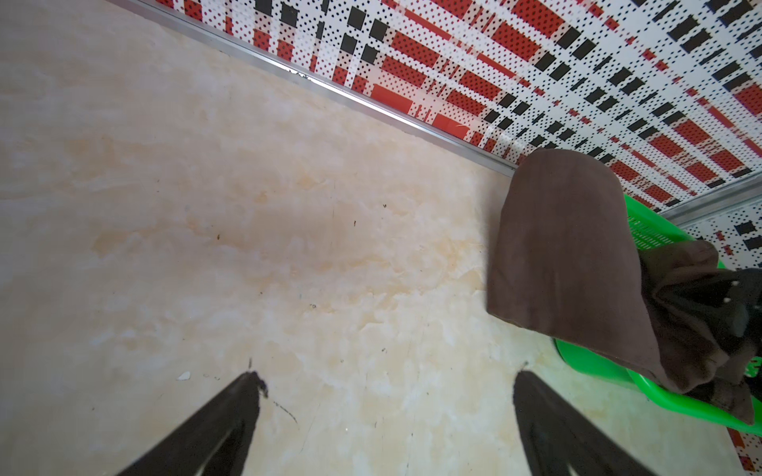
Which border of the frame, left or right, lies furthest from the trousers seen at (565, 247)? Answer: left
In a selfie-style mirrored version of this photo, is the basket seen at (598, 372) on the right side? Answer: no
